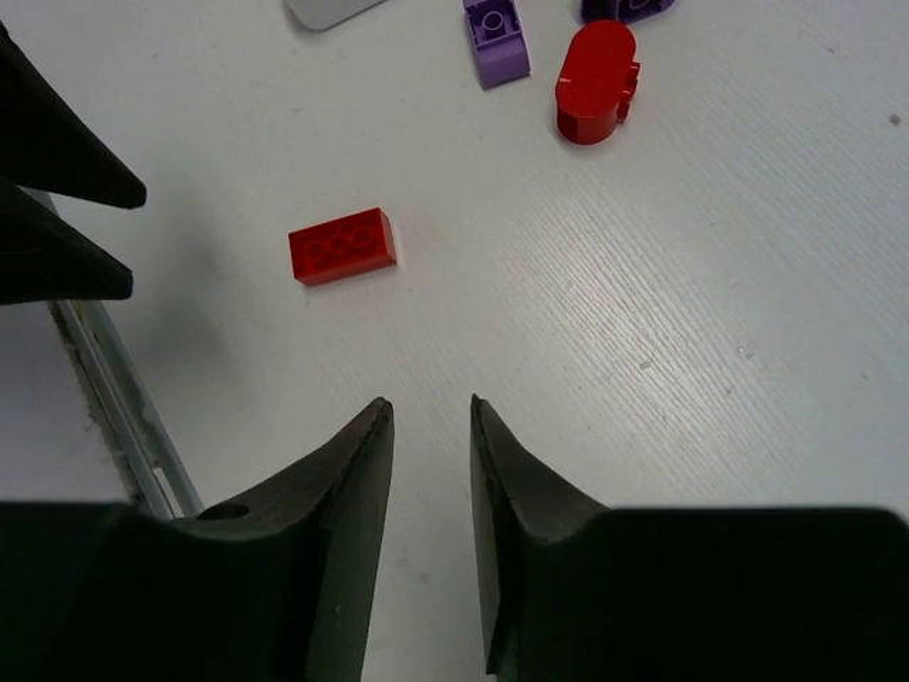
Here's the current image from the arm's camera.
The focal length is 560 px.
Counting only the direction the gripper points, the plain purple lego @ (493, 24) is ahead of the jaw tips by 0.312 metres.
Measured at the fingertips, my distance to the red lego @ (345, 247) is 0.228 metres.
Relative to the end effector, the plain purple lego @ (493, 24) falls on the right.
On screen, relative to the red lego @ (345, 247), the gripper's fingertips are lower.
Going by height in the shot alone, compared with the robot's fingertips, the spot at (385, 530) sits lower.
